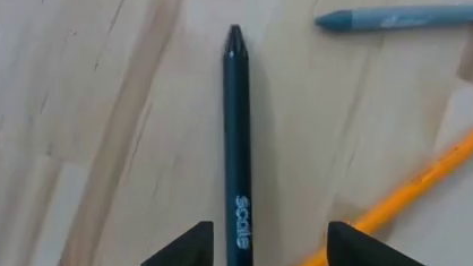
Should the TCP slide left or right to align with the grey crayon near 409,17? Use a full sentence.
To center on the grey crayon near 409,17, the arm must translate right.
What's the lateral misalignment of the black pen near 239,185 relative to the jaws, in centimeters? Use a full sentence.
Compared with the fingertips, the black pen near 239,185 sits off to the side by 1.2 cm to the left.
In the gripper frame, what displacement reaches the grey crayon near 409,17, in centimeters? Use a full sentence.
Shift 5.9 cm to the right, 6.6 cm up and 7.0 cm forward.
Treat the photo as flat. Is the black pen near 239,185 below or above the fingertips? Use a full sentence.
In the photo, the black pen near 239,185 is above the fingertips.
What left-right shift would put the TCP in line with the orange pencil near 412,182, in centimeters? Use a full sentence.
The horizontal offset in the image from the tool tip to the orange pencil near 412,182 is 6.3 cm to the right.
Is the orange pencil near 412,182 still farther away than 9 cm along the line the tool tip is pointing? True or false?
False
